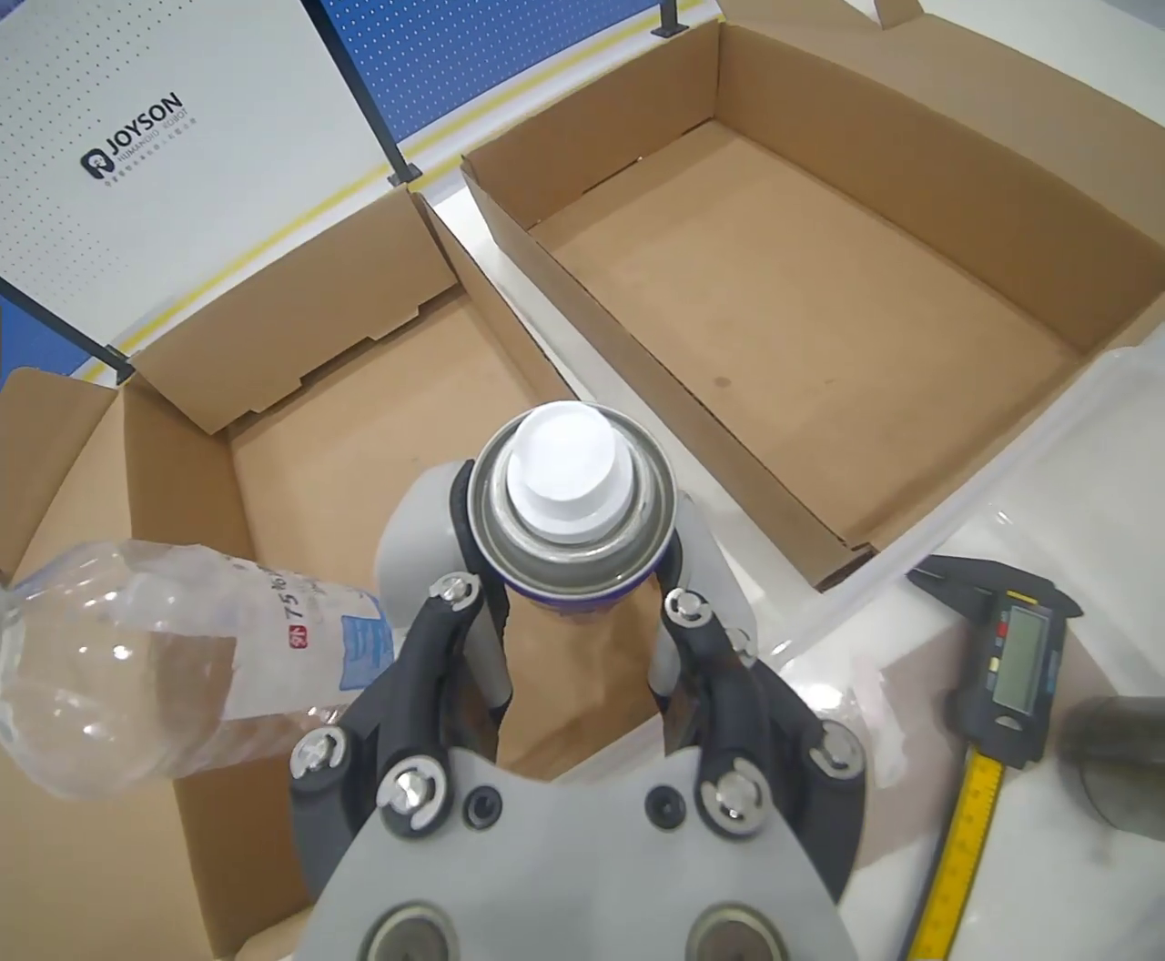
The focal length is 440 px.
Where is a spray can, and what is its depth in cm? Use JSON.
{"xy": [572, 491], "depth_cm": 8.8}
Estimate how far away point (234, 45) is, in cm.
128.8
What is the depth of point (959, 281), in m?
0.238
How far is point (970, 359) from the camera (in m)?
0.221
